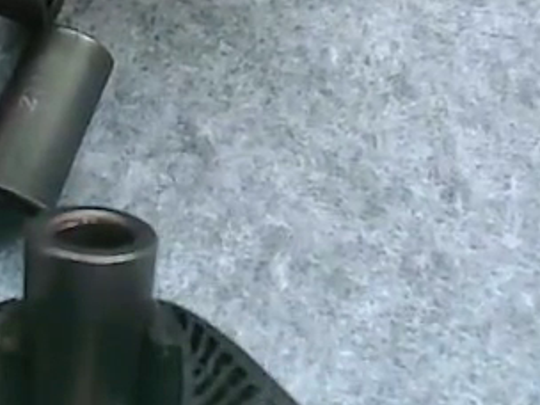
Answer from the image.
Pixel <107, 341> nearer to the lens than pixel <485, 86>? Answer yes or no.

yes

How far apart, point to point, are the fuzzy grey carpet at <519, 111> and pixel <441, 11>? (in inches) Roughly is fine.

1

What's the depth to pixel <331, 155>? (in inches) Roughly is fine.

7

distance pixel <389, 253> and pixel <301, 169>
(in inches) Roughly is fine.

1

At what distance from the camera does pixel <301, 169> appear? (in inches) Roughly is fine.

7

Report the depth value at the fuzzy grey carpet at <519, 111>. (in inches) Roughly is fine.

7

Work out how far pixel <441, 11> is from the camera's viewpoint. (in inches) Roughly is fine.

7

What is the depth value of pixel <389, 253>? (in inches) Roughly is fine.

7

